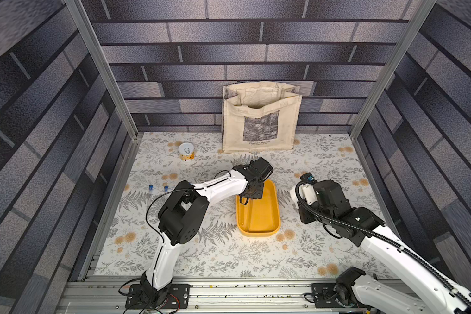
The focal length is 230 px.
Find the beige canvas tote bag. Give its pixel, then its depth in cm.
(260, 116), 95.0 cm
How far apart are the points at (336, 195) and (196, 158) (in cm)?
71.0
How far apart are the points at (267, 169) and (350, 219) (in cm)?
31.0
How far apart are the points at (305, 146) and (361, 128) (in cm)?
32.4
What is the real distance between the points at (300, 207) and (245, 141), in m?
0.476
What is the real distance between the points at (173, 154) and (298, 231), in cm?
67.6
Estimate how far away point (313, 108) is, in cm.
116.4
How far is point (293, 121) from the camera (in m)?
1.054
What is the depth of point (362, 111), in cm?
113.7
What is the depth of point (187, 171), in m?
1.081
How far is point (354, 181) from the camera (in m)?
1.046
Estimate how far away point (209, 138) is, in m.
1.217
